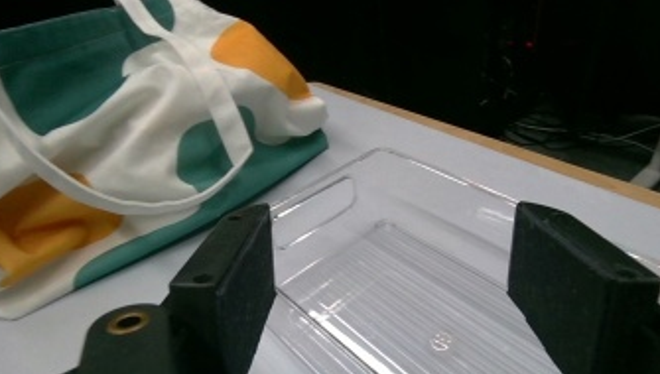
From the lens, the surface at (x=395, y=347) is about 11.3 inches away.
The surface at (x=168, y=195) appears at a camera distance of 15.5 inches.
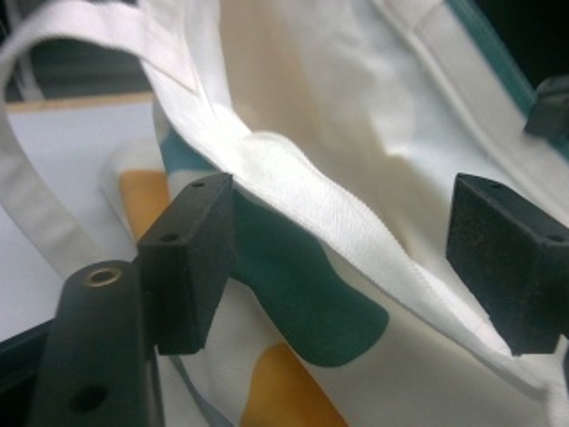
From the lens, the surface at (x=24, y=285) is about 10.0 inches away.
The surface at (x=541, y=337) appears at a camera distance of 3.0 inches.
